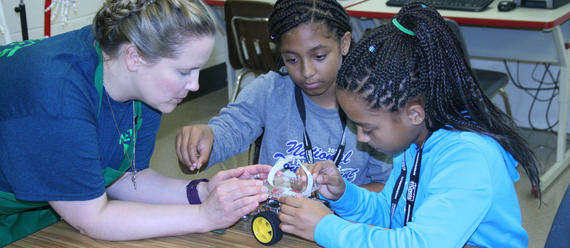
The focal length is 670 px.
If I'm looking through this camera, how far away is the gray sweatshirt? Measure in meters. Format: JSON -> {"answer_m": 1.77}
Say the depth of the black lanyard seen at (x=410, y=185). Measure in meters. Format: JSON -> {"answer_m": 1.38}
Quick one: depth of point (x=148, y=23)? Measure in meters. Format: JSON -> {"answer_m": 1.33}
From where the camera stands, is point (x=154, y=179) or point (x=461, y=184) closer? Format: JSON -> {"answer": "point (x=461, y=184)"}
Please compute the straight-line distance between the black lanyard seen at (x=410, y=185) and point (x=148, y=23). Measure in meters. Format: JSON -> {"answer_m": 0.63}
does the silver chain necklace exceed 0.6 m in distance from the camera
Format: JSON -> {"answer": true}
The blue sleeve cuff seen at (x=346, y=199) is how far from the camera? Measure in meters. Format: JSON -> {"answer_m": 1.49}
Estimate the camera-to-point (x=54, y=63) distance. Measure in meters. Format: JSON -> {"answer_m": 1.31}
